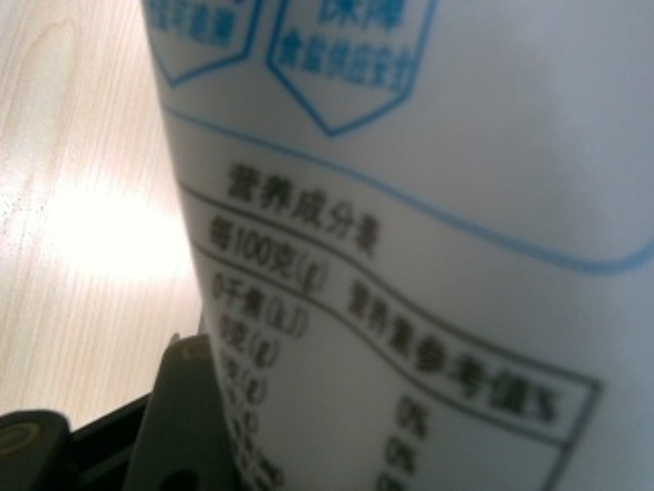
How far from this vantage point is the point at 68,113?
0.21 metres

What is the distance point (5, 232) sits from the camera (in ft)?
0.61

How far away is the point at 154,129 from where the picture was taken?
0.32 meters

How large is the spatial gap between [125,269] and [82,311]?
0.06 metres

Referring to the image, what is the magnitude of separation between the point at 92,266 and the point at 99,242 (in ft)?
0.05

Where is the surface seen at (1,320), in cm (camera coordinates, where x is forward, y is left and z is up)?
(19.7, 14.4, -3.3)

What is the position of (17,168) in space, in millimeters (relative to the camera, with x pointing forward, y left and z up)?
(186, 129, 32)

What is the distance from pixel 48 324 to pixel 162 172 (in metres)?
0.16

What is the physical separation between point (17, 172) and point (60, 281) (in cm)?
7.4

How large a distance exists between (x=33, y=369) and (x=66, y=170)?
0.11 m

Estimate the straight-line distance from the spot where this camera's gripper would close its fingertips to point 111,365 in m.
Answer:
0.30

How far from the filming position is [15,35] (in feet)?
0.55

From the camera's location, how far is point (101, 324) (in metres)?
0.31

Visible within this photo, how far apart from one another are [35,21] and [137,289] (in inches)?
8.85

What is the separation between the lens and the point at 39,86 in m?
0.19

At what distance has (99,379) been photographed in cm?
32.2

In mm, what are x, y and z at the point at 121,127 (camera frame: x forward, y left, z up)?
(270, 124, 71)

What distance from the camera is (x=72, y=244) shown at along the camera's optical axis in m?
0.24

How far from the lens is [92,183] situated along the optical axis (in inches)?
9.85
